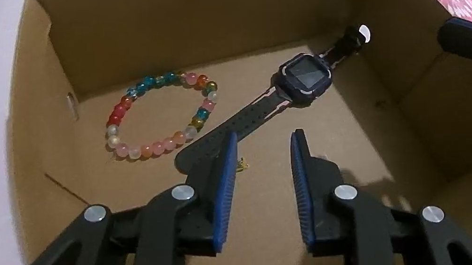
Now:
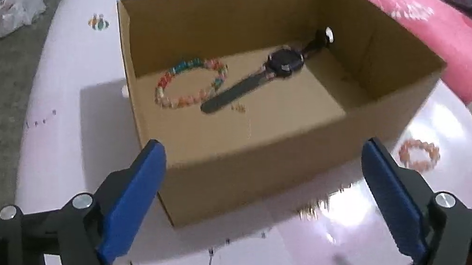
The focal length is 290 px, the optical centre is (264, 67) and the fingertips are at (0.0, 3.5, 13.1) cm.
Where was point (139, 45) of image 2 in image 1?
[75, 52]
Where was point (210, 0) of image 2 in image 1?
out of view
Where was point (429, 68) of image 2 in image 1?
out of view
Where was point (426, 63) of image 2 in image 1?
out of view
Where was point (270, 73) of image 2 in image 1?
[282, 100]
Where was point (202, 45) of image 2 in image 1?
[178, 47]
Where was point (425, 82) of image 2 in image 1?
out of view
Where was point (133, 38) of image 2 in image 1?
[61, 44]
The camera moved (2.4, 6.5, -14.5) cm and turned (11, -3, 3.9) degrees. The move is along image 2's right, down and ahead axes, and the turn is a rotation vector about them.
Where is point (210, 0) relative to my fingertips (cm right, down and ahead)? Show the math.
In image 1: out of view, so can't triangulate
Estimated depth: about 34.2 cm
Right of the camera: about -6.6 cm
Down from the camera: about -8.2 cm
Offset = (right, down, depth) - fingertips = (-6.6, -8.2, 34.2) - (0.0, 3.5, 13.1) = (-6.6, -11.7, 21.1) cm
If I closed now, would that point be between the fingertips? no
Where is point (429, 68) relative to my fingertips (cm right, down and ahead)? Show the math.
In image 1: out of view, so can't triangulate
Estimated depth: about 28.8 cm
Right of the camera: about 18.5 cm
Down from the camera: about 0.1 cm
Offset = (right, down, depth) - fingertips = (18.5, 0.1, 28.8) - (0.0, 3.5, 13.1) = (18.5, -3.4, 15.7) cm
If I closed now, would that point be between the fingertips? no
